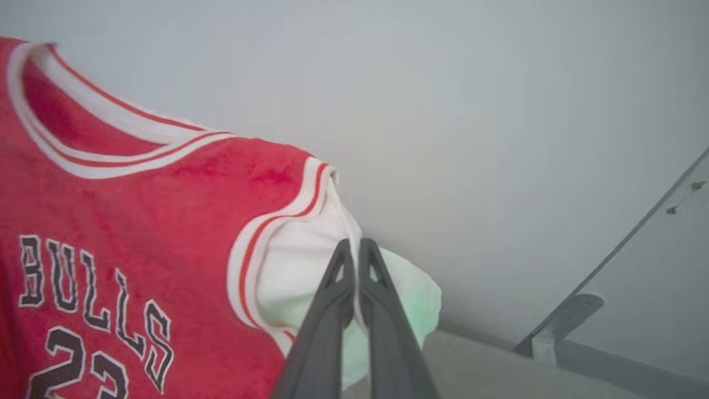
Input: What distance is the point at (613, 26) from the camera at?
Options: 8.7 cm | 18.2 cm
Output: 18.2 cm
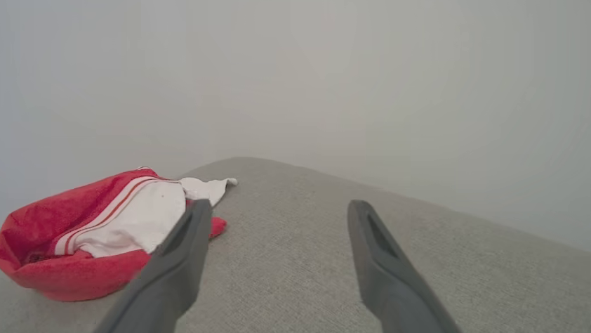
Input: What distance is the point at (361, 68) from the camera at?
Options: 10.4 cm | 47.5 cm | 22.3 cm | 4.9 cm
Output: 47.5 cm
